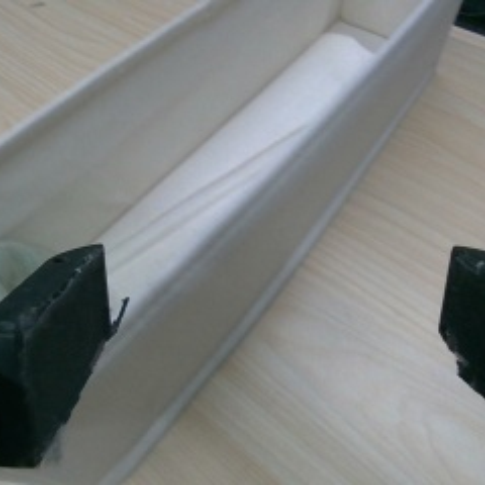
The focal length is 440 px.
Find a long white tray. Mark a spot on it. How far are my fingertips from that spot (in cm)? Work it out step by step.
Where the fingertips would meet: at (270, 267), depth ≈ 11.2 cm
Long white tray: at (192, 160), depth ≈ 30.5 cm
Forward = object depth − fingertip depth = 30.5 − 11.2 = 19.3 cm
Right of the fingertips ≈ -3.8 cm
Down from the fingertips ≈ -6.3 cm
Distance = √(forward² + right² + down²) = √(19.3² + (-3.8)² + (-6.3)²) = 20.7 cm
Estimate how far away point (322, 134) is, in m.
0.197
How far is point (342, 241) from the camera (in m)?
0.276
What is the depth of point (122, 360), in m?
0.150
